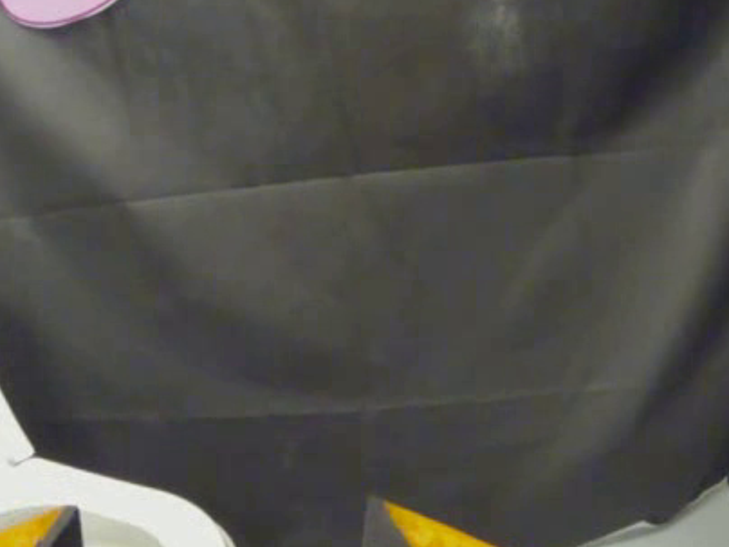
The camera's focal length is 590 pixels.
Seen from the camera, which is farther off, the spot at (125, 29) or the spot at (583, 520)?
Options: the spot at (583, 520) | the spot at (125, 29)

the spot at (583, 520)

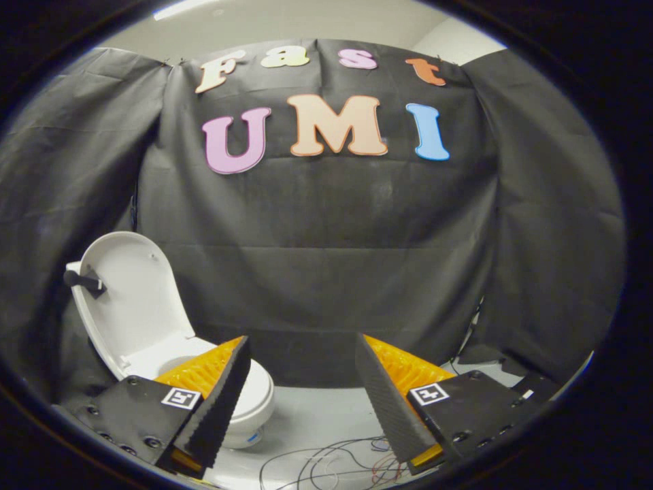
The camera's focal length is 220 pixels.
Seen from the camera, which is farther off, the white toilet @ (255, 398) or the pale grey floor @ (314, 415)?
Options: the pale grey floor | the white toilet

the pale grey floor

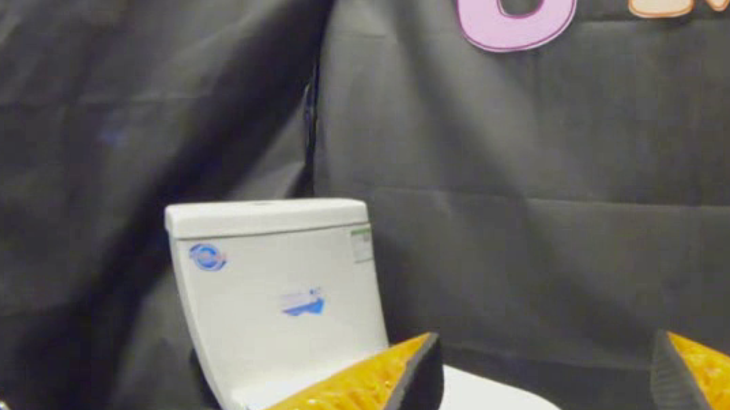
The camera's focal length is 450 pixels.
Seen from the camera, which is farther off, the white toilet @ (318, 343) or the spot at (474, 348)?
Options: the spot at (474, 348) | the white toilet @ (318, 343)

the spot at (474, 348)

